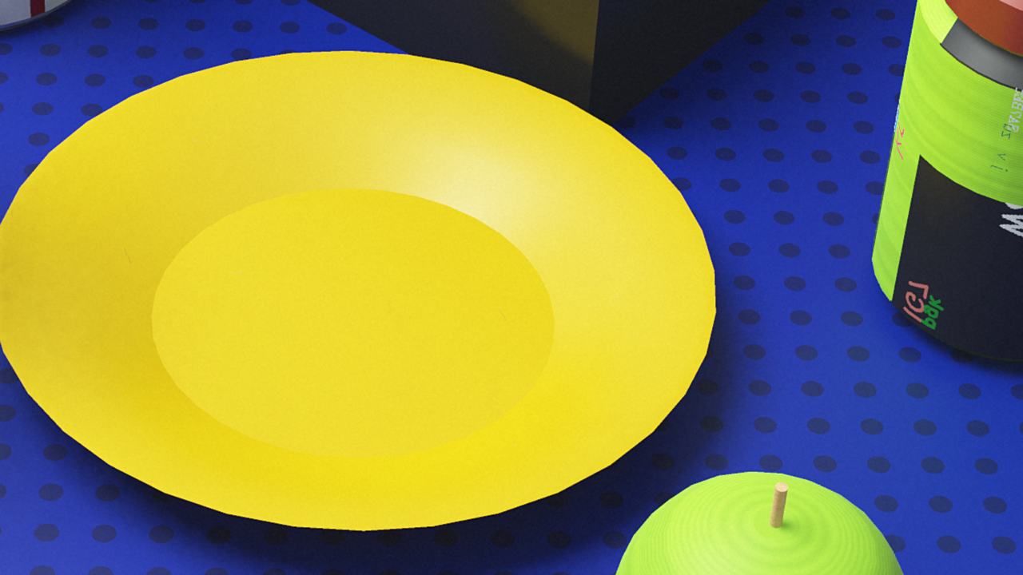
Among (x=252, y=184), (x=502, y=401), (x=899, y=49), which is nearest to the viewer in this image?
(x=502, y=401)

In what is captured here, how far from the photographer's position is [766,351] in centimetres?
70.5

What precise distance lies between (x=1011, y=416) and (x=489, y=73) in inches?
6.19

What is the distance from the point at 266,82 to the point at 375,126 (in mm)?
29

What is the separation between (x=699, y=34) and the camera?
78.4cm

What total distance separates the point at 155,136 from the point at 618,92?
119 mm

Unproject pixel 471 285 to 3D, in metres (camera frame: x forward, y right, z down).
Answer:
(0.710, -0.009, 0.000)

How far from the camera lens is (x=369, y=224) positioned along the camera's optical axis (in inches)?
28.53

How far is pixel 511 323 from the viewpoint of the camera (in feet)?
2.300

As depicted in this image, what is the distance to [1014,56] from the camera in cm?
65.1

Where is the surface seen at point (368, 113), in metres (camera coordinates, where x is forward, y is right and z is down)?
(0.743, -0.036, -0.043)

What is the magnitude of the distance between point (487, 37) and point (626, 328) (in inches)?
4.21

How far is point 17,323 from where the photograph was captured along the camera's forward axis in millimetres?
670

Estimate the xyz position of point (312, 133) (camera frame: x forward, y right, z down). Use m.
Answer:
(0.739, -0.049, -0.038)

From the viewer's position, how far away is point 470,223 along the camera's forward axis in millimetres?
727

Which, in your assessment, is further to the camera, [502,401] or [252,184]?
[252,184]

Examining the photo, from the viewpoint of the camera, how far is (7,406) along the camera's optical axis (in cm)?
67.6

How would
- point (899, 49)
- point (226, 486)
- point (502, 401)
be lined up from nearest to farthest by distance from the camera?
point (226, 486)
point (502, 401)
point (899, 49)

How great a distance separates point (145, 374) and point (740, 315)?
0.143m

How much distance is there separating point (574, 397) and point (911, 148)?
96mm

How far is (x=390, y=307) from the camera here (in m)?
0.702

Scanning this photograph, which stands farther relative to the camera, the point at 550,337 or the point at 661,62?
the point at 661,62

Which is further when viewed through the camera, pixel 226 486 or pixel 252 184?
pixel 252 184
